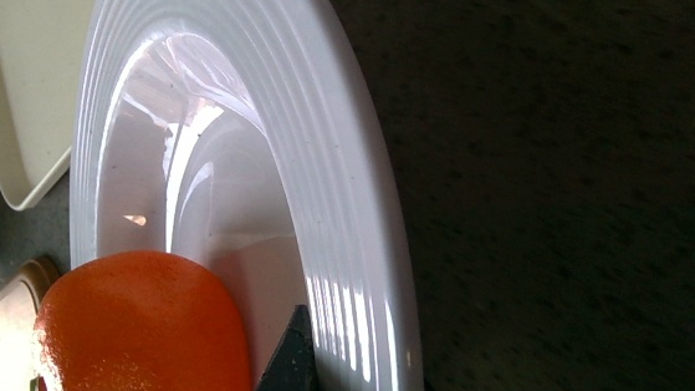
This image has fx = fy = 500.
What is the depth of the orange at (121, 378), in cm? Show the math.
Actual size ≈ 5.5 cm
Endpoints: (40, 387), (248, 365)
Size in the image = sqrt((248 - 40)^2 + (387 - 365)^2) = 209 px
Depth = focal length * actual size / size in the image = 500 * 5.5 / 209 = 13.2 cm
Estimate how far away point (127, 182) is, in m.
0.19
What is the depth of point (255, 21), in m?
0.08
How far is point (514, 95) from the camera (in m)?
0.11
